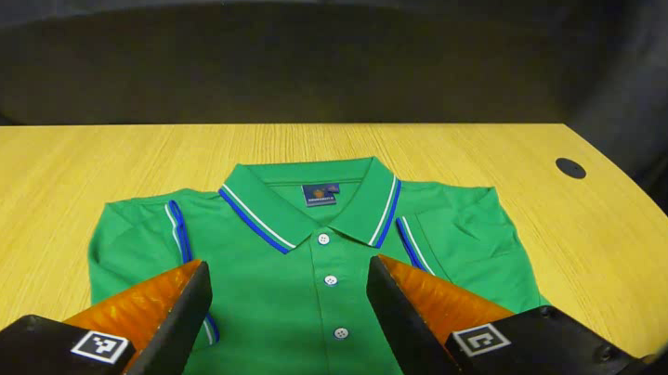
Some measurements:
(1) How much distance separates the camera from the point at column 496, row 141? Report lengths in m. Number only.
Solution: 0.414
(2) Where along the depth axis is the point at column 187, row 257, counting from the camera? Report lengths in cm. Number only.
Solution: 20.1
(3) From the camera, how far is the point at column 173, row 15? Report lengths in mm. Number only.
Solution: 211
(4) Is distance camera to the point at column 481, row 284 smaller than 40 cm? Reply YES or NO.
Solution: YES.
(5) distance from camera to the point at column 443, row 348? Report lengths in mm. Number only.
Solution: 74
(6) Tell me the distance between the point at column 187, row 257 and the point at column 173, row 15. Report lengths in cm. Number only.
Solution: 25.5
